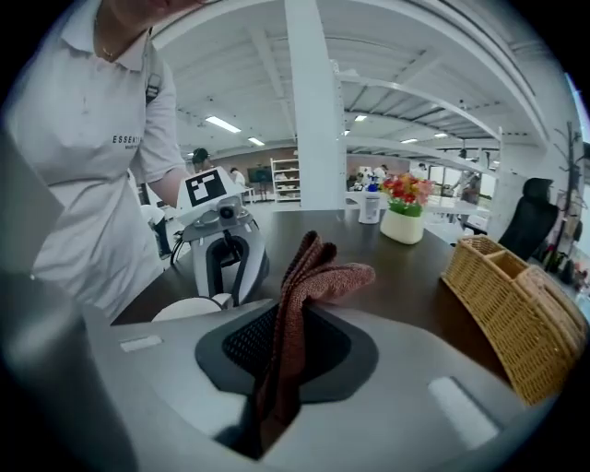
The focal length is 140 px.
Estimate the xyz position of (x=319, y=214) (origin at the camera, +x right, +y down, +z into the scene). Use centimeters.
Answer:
(11.1, -7.5, 60.3)

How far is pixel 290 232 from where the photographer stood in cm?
44.9

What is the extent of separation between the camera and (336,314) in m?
0.075

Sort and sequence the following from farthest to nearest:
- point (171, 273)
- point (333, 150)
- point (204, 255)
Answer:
1. point (333, 150)
2. point (171, 273)
3. point (204, 255)

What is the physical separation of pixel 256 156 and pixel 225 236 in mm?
4972

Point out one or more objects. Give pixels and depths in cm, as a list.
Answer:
- cloth (303,277): 10.0 cm

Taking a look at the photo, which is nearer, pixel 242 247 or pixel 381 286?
pixel 242 247

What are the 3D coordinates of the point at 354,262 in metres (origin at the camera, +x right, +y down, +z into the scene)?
(0.131, 0.068, 0.285)

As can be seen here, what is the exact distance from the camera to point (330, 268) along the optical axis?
10.5 cm

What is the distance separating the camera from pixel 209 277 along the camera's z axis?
0.456ft

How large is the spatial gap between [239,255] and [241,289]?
6.9cm

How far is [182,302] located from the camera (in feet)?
0.315

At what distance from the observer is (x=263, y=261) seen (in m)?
0.160

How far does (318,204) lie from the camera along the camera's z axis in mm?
878

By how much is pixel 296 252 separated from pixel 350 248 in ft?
0.456

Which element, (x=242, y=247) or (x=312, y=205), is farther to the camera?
(x=312, y=205)

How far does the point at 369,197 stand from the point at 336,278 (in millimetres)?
419

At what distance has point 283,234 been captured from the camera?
1.445ft
